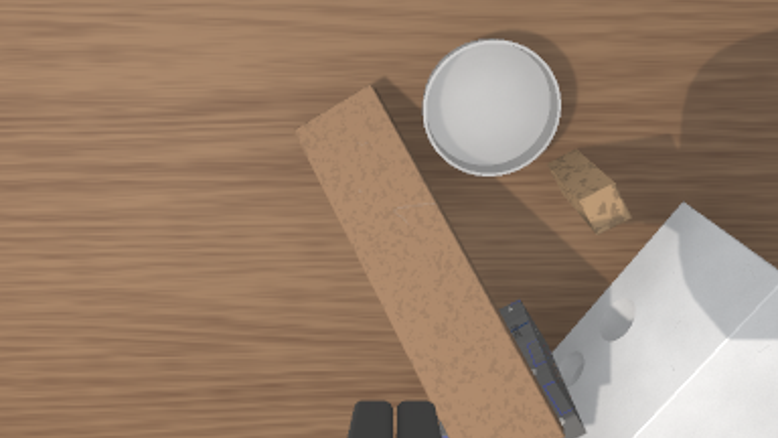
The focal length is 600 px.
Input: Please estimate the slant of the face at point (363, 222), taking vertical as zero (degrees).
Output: Approximately 63 degrees.
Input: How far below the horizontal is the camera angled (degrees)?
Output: Approximately 68 degrees.
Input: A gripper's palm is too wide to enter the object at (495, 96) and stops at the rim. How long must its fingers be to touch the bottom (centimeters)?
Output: Approximately 1.1 centimetres.
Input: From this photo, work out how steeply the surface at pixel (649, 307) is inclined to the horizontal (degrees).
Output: Approximately 90 degrees.
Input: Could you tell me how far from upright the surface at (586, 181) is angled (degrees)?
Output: Approximately 0 degrees.
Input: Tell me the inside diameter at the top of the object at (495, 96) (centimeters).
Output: Approximately 5.8 centimetres.
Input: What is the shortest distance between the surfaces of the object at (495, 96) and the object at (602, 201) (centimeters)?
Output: Approximately 1.1 centimetres.
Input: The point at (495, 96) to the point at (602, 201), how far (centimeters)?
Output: Approximately 6.9 centimetres.
